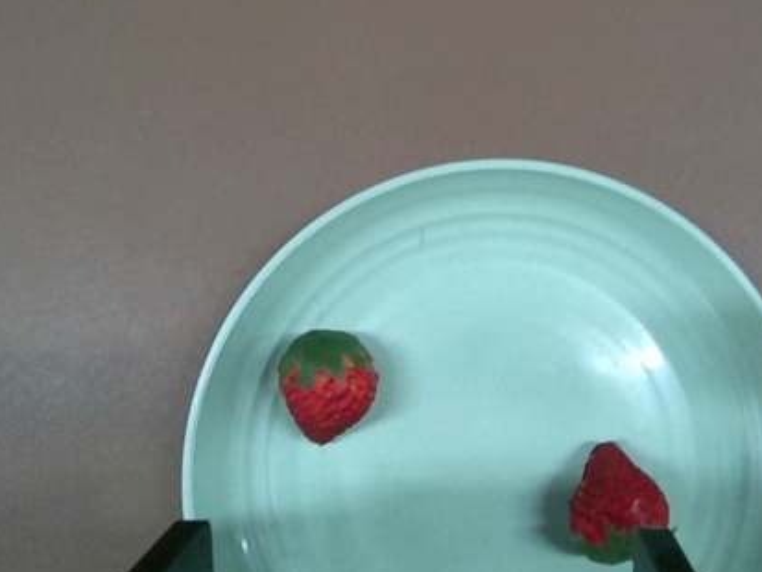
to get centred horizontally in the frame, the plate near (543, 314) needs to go left.
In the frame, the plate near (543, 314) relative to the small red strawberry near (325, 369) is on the right.
